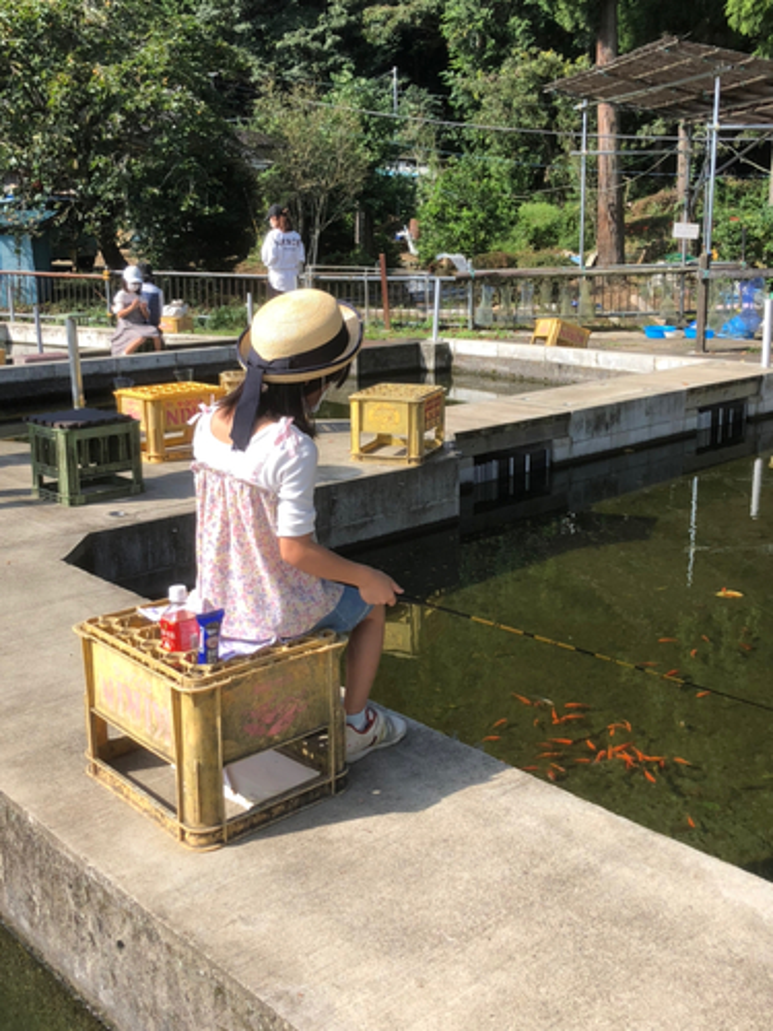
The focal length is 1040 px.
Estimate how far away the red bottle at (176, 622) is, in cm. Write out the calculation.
Edge pixels: (175, 584), (181, 652)
Physical span ≈ 20.1 cm
Span in pixels = √((181 − 175)² + (652 − 584)²) = 68 px
Depth = focal length × physical span / span in pixels = 1040 × 20.1 / 68 = 307.4 cm
